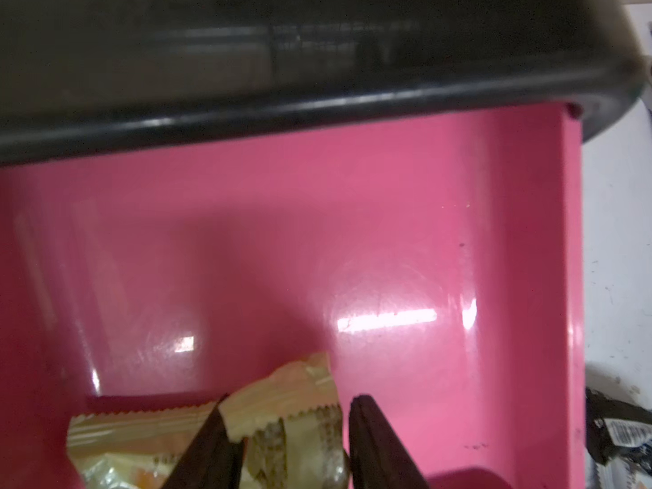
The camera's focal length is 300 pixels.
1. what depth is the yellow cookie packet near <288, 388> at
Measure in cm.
8.6 cm.
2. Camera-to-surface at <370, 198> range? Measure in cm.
10.9 cm.
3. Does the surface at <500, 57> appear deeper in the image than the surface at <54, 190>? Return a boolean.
False
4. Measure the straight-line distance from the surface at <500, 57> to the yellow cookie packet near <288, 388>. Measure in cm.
8.9 cm.
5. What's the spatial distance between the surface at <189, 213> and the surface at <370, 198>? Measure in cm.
6.3 cm.
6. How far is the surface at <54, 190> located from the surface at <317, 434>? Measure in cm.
10.7 cm.
